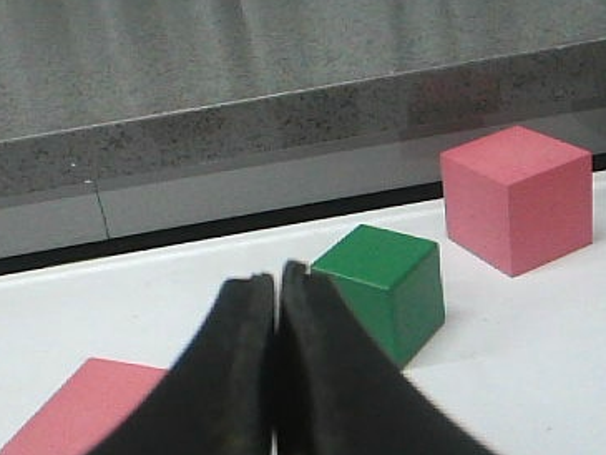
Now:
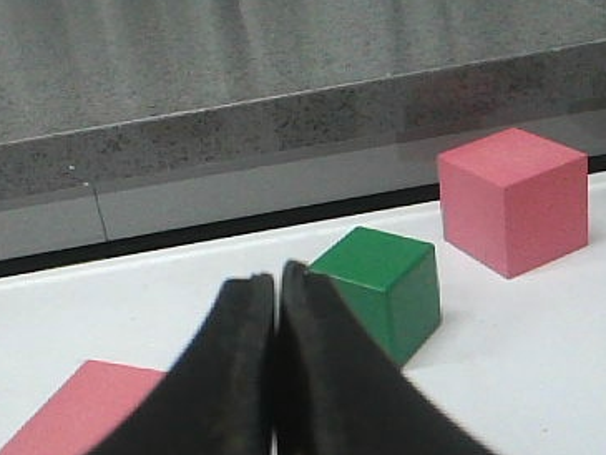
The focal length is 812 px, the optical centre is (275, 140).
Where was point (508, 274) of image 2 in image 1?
[512, 273]
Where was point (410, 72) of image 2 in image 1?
[413, 69]
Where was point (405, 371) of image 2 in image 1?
[407, 370]
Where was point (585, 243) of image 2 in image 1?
[589, 241]
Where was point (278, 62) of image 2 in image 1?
[280, 59]
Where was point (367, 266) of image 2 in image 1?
[370, 264]
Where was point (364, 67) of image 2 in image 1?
[367, 64]
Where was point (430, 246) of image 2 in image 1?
[434, 244]
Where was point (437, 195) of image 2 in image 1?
[440, 193]
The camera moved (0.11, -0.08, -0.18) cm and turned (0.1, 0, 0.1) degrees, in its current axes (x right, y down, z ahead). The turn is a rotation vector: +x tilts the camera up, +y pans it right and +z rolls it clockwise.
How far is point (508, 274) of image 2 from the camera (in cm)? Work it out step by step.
Match in image 1: (512, 273)
Lens distortion: small
Corrected for the turn = (512, 273) rotated by (-0.1, 0, -0.1) degrees = (512, 274)
Shift in x = 512 − 508 = 4 px, too small to triangulate
Depth ≈ 46.9 cm
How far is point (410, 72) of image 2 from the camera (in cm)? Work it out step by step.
Match in image 1: (413, 69)
Lens distortion: small
Corrected for the turn = (413, 69) rotated by (-0.1, 0, -0.1) degrees = (413, 70)
Shift in x = 413 − 410 = 3 px, too small to triangulate
Depth ≈ 53.1 cm
